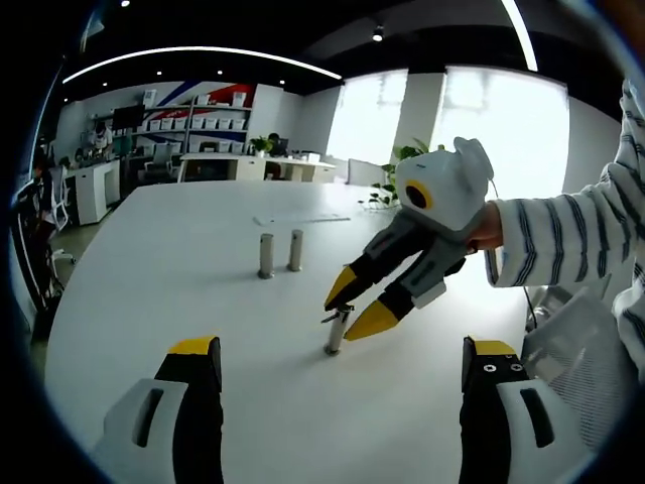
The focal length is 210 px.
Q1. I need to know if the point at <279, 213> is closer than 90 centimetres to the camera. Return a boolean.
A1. true

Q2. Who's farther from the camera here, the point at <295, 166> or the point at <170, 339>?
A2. point at <295, 166>

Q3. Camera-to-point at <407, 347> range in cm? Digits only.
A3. 23.3

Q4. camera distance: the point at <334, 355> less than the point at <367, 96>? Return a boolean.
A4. true

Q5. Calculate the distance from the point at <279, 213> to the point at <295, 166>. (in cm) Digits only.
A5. 330.7

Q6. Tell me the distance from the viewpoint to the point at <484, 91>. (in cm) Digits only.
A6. 161.0

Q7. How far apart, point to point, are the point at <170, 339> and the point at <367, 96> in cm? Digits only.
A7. 419.0

